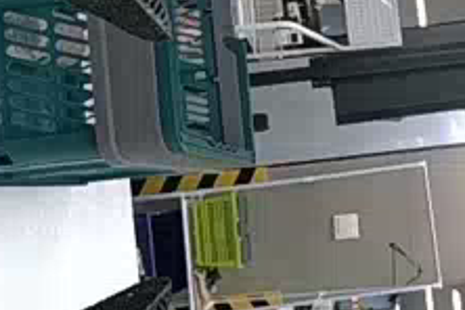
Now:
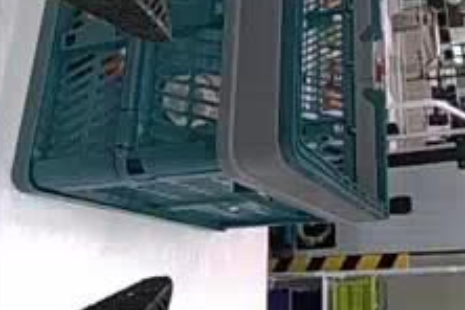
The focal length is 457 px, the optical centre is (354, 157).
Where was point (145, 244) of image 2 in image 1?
[1, 213]
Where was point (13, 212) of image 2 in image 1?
out of view
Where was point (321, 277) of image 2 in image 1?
[179, 198]
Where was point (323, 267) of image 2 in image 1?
[180, 187]
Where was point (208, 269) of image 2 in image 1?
[72, 224]
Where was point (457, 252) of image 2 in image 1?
[312, 162]
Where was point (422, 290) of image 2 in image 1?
[280, 200]
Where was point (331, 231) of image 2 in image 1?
hidden
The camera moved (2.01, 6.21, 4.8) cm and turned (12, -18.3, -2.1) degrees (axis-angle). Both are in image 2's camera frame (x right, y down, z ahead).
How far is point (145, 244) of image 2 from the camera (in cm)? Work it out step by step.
Match in image 1: (1, 213)
Lens distortion: small
Corrected for the turn = (1, 213) rotated by (-12, 18.3, 2.1) degrees = (181, 288)
Disparity in y = 288 − 244 = 44 px
Pixels from centre = 288 − 157 = 131 px
Depth = (focal length × move down − pixels from centre × move ahead) ÷ disparity = (457 × 6.21 − 131 × 4.8) ÷ 44 = (2837.97 − 628.8) ÷ 44 = 2209.17 ÷ 44 = 50.2 cm
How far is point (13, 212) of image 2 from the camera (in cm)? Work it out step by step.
Match in image 1: out of view, so can't triangulate
Depth ≈ 36.9 cm
